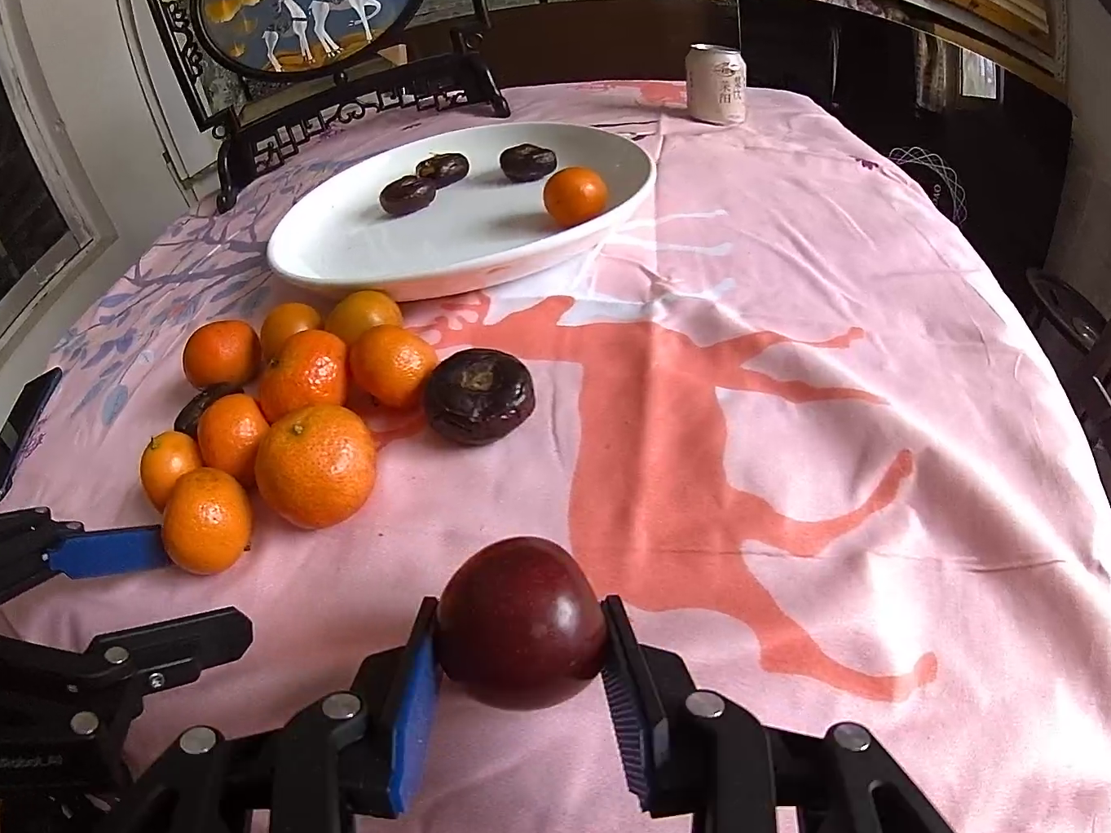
- With image rows numbered from the top starting at zero, is the row number of the small orange at 394,362 smaller than that of the smooth dark red fruit at 521,623?
Options: no | yes
- yes
- Cropping away the lower part of the picture bit by bit, which of the small orange at 394,362 or the smooth dark red fruit at 521,623 is the last to remain?
Options: the small orange | the smooth dark red fruit
- the small orange
